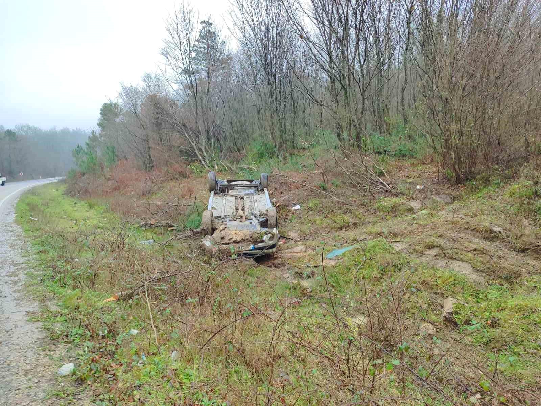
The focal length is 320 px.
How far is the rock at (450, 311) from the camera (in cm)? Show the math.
Opposite edges: (449, 297), (450, 324)
True size ≈ 35.2 cm
Size in pixels = √((450 - 449)² + (324 - 297)²) = 27 px
Depth = focal length · true size / size in pixels = 320 · 35.2 / 27 = 417.2 cm
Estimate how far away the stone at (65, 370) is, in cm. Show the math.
Opposite edges: (57, 372), (75, 367)
True size ≈ 17.5 cm
Size in pixels = √((75 - 57)² + (372 - 367)²) = 19 px
Depth = focal length · true size / size in pixels = 320 · 17.5 / 19 = 294.7 cm
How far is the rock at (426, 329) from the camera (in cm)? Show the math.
Opposite edges: (417, 330), (436, 330)
True size ≈ 22.2 cm
Size in pixels = 436 - 417 = 19 px
Depth = focal length · true size / size in pixels = 320 · 22.2 / 19 = 373.9 cm
